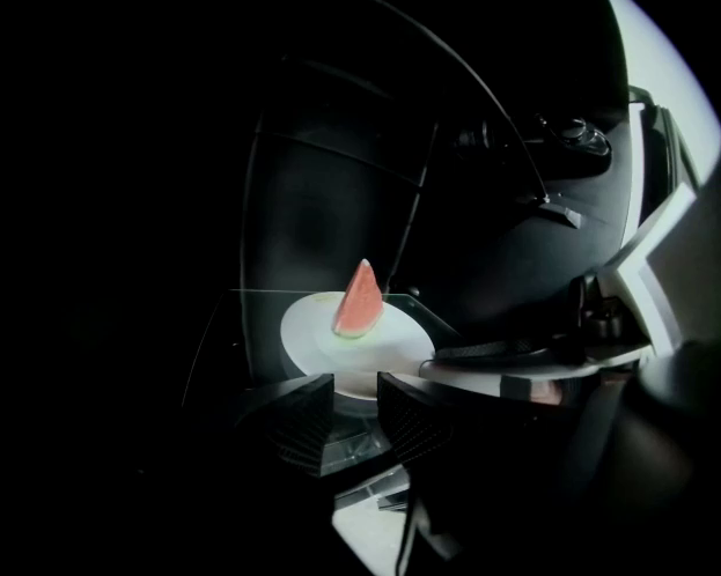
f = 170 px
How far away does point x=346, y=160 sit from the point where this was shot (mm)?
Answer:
It's 223 millimetres away.
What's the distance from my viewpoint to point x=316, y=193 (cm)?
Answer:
23.2 centimetres from the camera.
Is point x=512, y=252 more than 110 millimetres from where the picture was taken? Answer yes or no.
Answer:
yes
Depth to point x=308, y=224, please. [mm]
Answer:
It's 250 millimetres away.
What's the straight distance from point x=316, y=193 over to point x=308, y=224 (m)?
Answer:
Roughly 0.048 metres.
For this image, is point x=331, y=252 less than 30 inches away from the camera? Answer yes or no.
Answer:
yes
